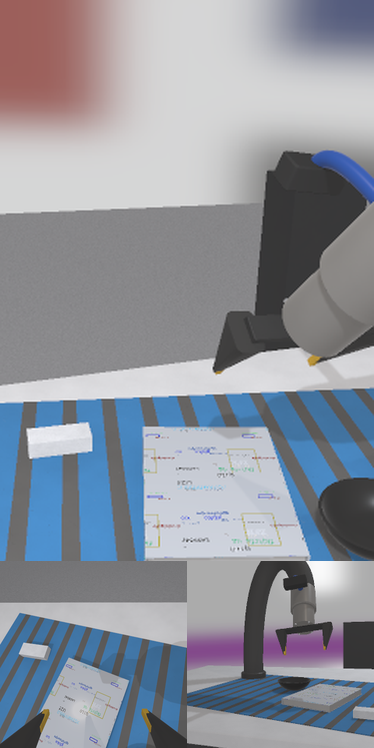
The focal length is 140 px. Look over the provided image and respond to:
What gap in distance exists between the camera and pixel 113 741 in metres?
0.236

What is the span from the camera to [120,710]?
25.4cm

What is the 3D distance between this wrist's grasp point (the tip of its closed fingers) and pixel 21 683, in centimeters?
21.4

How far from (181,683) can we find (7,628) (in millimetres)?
410

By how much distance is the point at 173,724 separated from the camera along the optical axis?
0.235m

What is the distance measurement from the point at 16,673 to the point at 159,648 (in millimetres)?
306

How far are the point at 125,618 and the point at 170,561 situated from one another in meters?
1.735

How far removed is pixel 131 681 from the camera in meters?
0.271

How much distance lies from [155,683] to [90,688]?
4.70 inches

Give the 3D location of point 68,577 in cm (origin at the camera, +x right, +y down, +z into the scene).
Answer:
(-29.0, -89.7, 168.1)

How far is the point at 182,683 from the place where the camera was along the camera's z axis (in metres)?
0.257

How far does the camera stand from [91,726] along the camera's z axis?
235 millimetres

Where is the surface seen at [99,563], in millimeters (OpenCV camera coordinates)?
(77, -1078, 1706)

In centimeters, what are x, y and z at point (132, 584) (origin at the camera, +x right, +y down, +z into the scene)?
(41.0, -74.3, 151.4)

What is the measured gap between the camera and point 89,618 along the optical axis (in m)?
0.343

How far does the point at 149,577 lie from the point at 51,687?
1665 mm

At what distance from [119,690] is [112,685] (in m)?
0.013

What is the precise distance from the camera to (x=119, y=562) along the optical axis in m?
1.672

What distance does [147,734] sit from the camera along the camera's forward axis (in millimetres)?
234
